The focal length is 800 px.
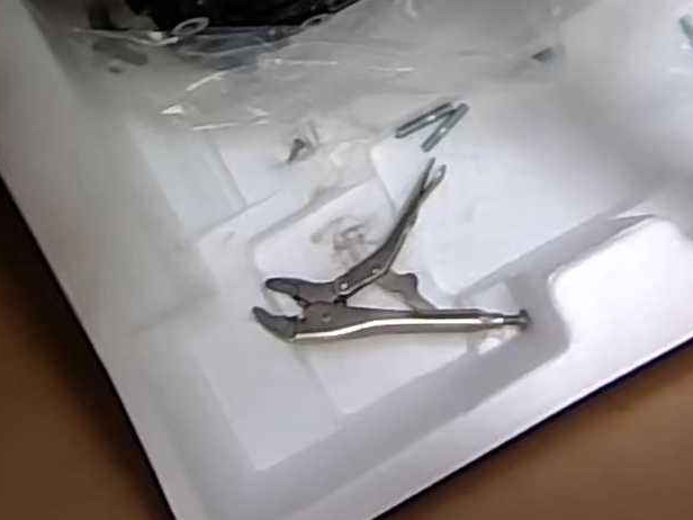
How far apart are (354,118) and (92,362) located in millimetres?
250

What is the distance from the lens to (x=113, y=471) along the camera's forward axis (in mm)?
411

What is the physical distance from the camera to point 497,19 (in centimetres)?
55.1

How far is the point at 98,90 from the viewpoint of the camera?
0.451 metres

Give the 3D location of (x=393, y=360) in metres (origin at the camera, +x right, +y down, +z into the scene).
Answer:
(0.034, 0.073, 0.585)

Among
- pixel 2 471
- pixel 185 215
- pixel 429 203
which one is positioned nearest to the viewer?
pixel 2 471

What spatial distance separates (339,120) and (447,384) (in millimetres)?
199

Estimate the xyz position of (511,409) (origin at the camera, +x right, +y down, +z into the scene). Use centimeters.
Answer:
(8.9, 8.1, 43.8)

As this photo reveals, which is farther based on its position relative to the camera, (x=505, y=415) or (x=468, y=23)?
(x=468, y=23)

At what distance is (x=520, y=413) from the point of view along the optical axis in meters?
0.437

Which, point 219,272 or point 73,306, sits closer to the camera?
point 73,306

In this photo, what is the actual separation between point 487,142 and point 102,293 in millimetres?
306

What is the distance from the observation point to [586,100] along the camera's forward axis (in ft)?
1.985

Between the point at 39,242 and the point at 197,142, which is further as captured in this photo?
the point at 197,142

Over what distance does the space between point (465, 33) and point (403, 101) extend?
6.2cm

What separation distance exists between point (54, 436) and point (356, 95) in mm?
301

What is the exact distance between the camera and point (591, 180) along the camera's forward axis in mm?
618

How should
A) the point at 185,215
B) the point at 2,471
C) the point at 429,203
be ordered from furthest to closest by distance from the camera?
the point at 429,203, the point at 185,215, the point at 2,471

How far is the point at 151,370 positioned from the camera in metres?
0.447

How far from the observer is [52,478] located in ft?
1.194

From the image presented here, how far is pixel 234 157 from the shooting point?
55.6 centimetres

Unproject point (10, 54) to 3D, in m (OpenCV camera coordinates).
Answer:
(-0.184, -0.112, 0.433)

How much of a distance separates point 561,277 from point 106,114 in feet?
0.887
